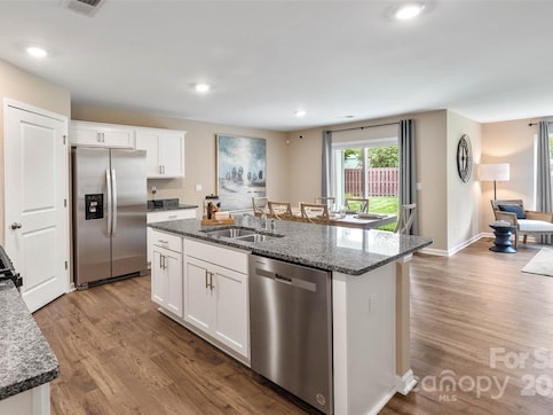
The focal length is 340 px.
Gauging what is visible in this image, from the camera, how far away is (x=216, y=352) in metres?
2.60

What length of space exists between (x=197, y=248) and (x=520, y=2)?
2761mm

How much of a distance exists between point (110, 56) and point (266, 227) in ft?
6.70

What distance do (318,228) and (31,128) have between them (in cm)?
303

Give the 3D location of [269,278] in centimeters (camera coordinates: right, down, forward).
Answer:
(-5, 43, 208)

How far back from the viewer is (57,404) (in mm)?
1919

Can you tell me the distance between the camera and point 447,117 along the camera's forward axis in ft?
19.0

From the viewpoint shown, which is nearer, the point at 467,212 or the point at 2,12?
the point at 2,12

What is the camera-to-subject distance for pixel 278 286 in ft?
6.68

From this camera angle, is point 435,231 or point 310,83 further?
point 435,231

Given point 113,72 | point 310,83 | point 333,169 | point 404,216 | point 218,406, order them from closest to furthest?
1. point 218,406
2. point 113,72
3. point 310,83
4. point 404,216
5. point 333,169

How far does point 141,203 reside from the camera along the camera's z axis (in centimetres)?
455

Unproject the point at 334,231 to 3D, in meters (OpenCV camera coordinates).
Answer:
(0.48, 0.20, 2.95)

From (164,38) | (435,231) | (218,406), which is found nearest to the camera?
(218,406)

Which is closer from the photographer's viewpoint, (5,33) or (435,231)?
(5,33)

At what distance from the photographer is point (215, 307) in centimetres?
256

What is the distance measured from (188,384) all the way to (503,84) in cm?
470

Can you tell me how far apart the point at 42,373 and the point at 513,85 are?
5.32 metres

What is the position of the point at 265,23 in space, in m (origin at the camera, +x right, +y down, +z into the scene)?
(-0.09, -1.30, 2.42)

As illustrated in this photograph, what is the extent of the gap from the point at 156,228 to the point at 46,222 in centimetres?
136

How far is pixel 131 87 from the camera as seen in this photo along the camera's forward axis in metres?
3.83

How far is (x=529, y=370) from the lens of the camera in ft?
8.29

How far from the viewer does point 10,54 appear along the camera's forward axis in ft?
8.85
